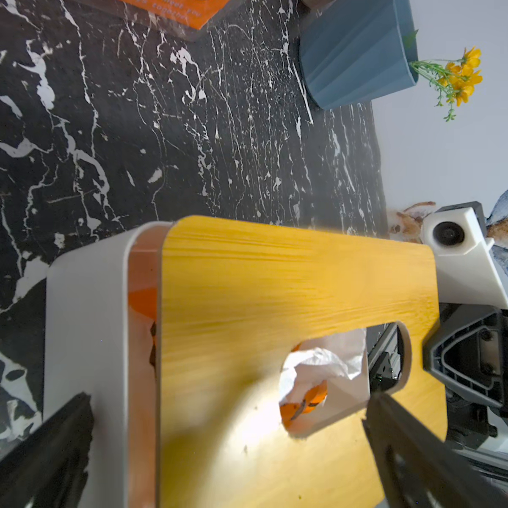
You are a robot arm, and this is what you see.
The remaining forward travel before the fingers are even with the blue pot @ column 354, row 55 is 34 cm.
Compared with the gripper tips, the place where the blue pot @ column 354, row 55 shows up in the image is higher.
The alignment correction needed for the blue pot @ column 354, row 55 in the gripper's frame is 14 cm to the right and 13 cm up.
